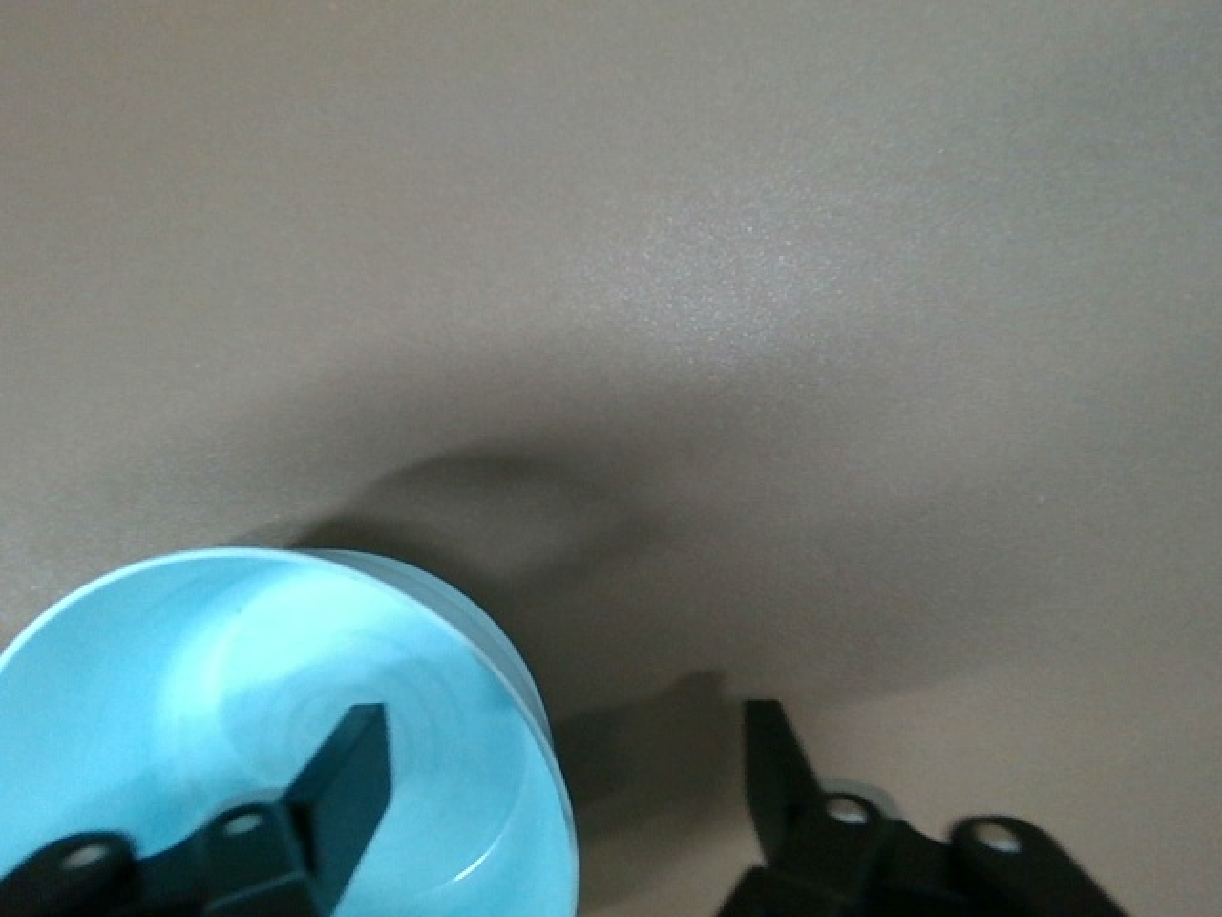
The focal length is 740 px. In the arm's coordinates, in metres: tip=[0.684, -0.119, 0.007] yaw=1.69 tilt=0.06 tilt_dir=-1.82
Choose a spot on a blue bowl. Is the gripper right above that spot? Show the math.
Blue bowl: pixel (176, 688)
Going straight down, the gripper lands at: (567, 730)
Error right in the picture ≈ -0.095 m
Error up in the picture ≈ 0.005 m
Picture right, in the arm's axes = (cos(yaw), sin(yaw)) = (cos(1.69), sin(1.69)) = (-0.119, 0.993)
Picture up, in the arm's axes = (-sin(yaw), cos(yaw)) = (-0.993, -0.119)
Move = error right × picture right + error up × picture up = -0.095 × (-0.119, 0.993) + 0.005 × (-0.993, -0.119) = (0.006, -0.095) m
Goal = tip + move = (0.684, -0.119) + (0.006, -0.095) = (0.690, -0.214) m
Distance to move = √(0.006² + (-0.095)²) = 0.095 m
Lined up (within 0.02 m)? 0.095 ≥ 0.02, so no
